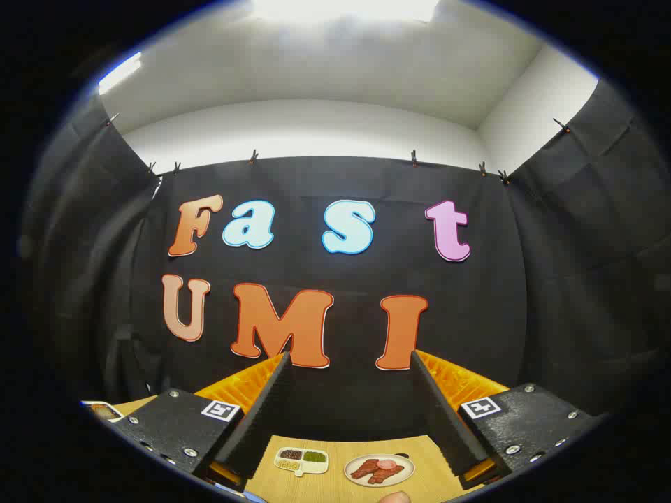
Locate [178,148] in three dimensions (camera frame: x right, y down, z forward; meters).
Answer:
(-1.266, -0.952, 1.326)

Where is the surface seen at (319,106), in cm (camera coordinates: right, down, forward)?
(-15.4, -132.2, 147.3)

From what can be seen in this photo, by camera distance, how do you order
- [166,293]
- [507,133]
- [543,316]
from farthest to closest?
[507,133] → [166,293] → [543,316]

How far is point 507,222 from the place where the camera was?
2.821 ft

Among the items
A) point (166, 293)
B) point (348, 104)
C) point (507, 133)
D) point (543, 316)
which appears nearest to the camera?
point (543, 316)

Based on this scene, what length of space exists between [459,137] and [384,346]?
1742 mm

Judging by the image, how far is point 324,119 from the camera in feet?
4.604

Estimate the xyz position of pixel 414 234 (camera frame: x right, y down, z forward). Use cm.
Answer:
(31.3, -8.1, 87.7)

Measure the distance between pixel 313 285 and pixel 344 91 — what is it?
1772 mm

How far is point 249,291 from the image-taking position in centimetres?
81.3

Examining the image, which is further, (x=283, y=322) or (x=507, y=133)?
(x=507, y=133)

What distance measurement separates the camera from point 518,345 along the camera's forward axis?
645 mm

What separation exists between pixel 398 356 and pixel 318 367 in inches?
11.10

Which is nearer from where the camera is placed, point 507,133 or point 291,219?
point 291,219

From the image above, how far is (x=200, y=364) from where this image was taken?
71.3 centimetres

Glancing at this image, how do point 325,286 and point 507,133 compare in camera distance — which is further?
point 507,133

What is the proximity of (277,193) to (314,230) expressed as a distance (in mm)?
288

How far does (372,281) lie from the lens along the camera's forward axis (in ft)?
2.654

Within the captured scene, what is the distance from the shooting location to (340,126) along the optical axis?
136.8 cm

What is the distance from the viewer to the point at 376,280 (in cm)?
81.1

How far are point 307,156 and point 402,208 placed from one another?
1.913 feet

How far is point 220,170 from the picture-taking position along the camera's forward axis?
3.634ft

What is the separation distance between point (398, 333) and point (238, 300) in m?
0.603
